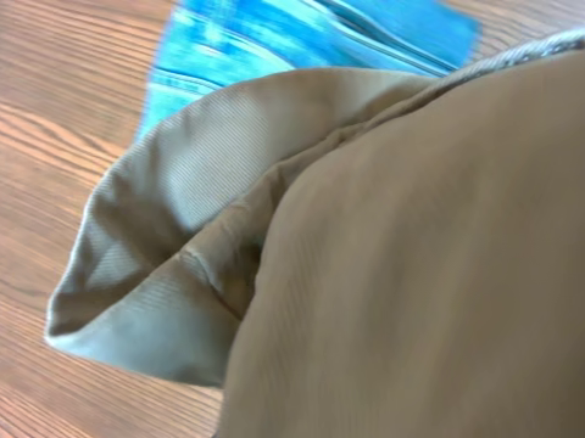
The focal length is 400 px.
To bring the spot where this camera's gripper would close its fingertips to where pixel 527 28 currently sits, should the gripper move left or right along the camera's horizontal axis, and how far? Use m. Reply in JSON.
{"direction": "right", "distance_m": 0.139}

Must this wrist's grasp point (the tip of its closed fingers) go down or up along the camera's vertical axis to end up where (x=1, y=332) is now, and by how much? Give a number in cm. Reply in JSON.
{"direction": "down", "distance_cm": 8.3}

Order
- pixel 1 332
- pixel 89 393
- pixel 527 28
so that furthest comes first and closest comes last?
pixel 1 332
pixel 89 393
pixel 527 28

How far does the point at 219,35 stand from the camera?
28.5cm

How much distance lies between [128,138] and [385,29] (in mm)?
222

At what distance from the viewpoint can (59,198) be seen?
37.6 cm

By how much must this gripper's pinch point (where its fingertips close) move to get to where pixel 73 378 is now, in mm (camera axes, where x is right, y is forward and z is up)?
(-221, 311, -123)

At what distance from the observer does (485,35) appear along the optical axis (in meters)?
0.242

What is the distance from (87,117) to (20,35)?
96mm

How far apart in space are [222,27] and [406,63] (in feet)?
0.432

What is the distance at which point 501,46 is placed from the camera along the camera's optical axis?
0.787ft

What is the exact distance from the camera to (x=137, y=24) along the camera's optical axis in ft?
1.062

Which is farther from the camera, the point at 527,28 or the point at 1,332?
the point at 1,332

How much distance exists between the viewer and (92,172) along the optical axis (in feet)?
1.176

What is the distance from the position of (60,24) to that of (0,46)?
2.72 inches

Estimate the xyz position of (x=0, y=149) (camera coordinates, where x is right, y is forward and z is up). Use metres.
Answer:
(-0.270, 0.391, 0.065)

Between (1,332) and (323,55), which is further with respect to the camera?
(1,332)

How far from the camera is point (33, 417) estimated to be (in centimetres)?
43.3

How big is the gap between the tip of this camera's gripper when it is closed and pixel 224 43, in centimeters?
25.3

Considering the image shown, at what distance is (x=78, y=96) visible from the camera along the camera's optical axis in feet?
1.158

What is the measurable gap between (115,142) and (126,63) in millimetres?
65

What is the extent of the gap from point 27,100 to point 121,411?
0.300 metres

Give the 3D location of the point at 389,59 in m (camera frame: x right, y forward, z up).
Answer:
(0.065, 0.258, 0.107)

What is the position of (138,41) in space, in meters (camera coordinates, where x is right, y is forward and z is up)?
(-0.122, 0.325, 0.141)

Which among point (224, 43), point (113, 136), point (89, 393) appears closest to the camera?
point (224, 43)

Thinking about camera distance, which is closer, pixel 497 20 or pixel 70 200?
pixel 497 20

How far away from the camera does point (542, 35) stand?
0.230 metres
